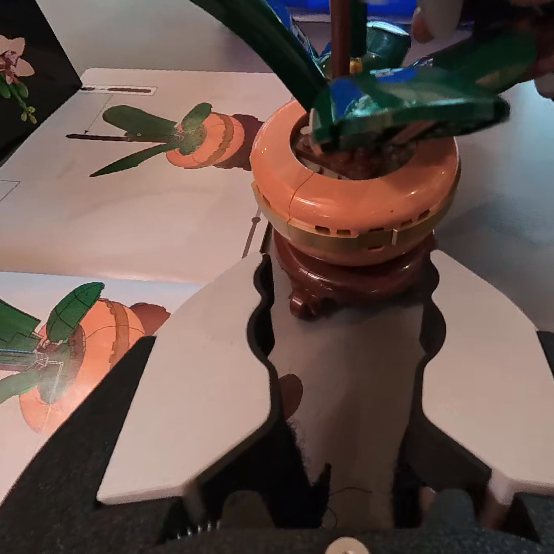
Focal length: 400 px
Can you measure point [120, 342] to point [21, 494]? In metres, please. 0.121
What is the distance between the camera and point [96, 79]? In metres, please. 0.342
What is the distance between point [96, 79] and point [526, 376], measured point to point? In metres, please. 0.367
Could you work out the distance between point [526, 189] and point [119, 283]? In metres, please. 0.225
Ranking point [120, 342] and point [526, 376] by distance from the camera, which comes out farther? point [120, 342]
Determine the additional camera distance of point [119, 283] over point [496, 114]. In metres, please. 0.106
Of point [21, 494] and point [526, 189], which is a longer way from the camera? point [526, 189]
